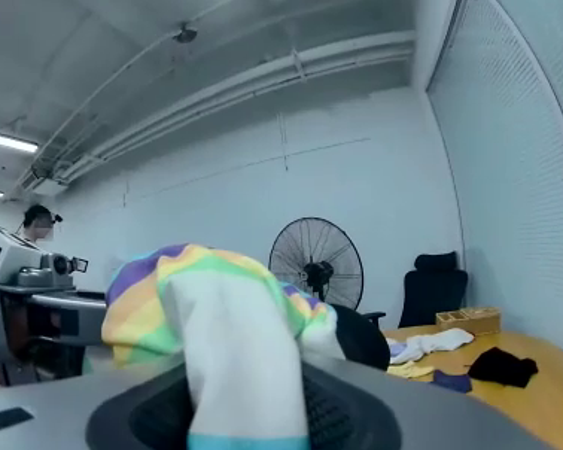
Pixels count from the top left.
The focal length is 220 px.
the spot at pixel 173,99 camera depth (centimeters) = 226.2
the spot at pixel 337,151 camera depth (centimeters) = 203.4
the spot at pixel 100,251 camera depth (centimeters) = 292.0
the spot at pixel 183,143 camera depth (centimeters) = 258.0
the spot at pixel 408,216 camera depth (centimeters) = 178.8
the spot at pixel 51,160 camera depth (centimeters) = 256.5
